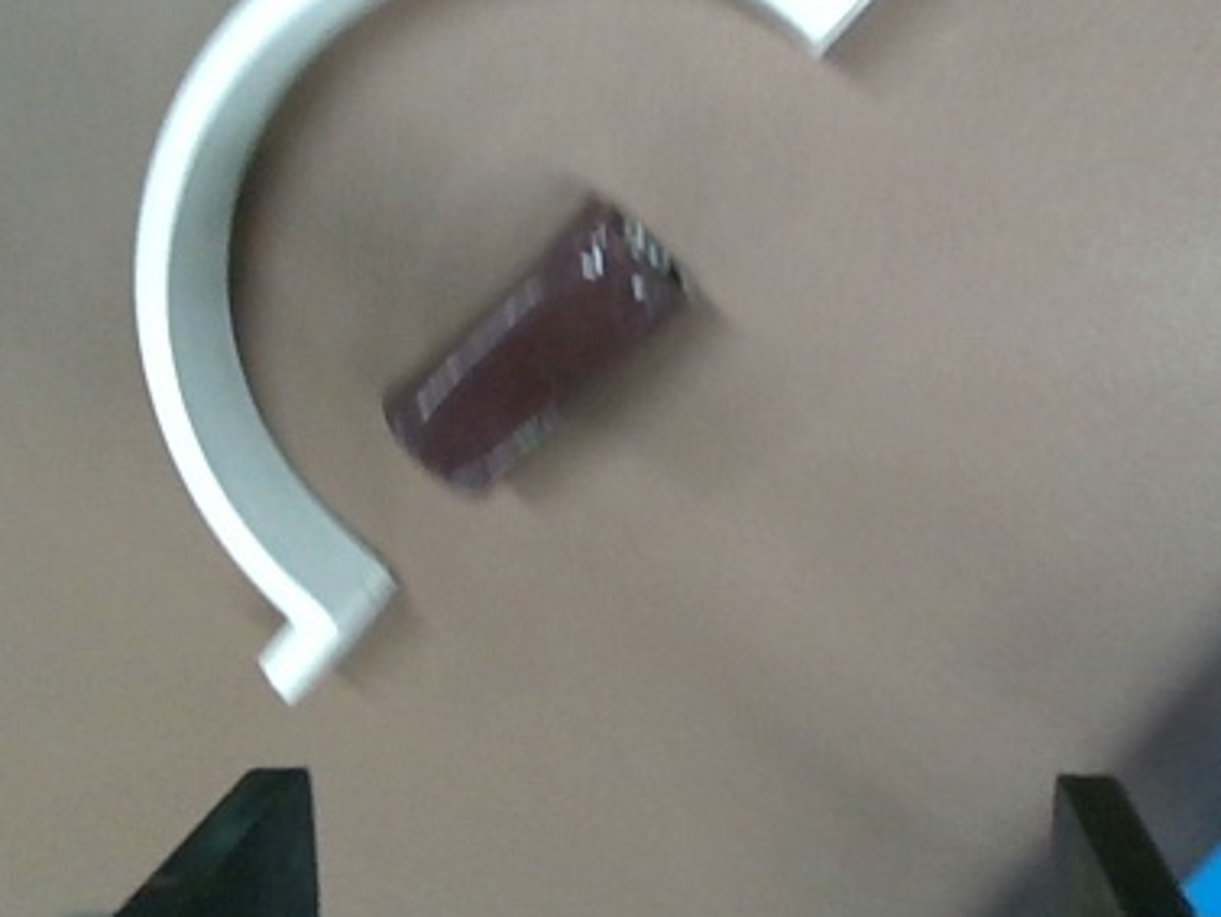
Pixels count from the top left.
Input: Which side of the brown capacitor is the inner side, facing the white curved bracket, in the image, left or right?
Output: Left
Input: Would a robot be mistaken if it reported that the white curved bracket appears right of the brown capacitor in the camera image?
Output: Yes
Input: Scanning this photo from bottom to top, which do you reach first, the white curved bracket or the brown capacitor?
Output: The white curved bracket
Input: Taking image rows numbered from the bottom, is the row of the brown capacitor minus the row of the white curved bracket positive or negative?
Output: Positive
